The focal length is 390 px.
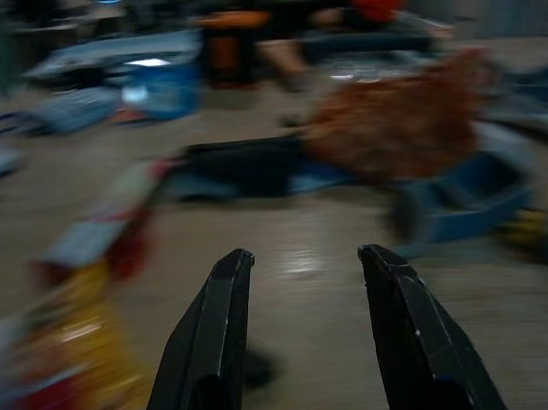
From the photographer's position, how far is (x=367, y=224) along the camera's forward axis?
303 mm

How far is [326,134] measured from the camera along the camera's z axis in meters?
0.342

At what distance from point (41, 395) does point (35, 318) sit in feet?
0.123

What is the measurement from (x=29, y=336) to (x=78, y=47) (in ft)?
2.121

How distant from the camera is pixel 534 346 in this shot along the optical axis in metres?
0.218

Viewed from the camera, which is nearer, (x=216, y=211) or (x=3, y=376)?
(x=3, y=376)

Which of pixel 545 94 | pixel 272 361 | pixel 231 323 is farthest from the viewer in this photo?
pixel 545 94

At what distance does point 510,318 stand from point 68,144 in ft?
1.419

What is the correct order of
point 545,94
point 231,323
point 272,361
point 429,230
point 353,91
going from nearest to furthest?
point 231,323
point 272,361
point 429,230
point 353,91
point 545,94

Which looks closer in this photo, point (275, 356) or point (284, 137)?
point (275, 356)

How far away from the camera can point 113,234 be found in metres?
0.265

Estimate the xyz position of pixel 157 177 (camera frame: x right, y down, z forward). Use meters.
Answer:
(-0.095, -0.023, 0.326)

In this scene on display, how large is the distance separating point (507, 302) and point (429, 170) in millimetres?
117

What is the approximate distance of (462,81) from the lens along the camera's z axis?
1.028ft

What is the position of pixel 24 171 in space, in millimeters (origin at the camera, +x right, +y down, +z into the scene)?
(-244, -33, 390)

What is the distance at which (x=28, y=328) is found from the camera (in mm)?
180

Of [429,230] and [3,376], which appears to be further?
[429,230]

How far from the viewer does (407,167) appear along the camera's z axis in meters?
0.321

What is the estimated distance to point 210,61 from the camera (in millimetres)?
514

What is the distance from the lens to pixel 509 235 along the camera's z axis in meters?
0.284

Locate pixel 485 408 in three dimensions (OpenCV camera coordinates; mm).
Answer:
(33, 31, 62)

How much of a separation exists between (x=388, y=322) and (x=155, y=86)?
444 mm

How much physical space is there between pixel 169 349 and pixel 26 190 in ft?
1.160
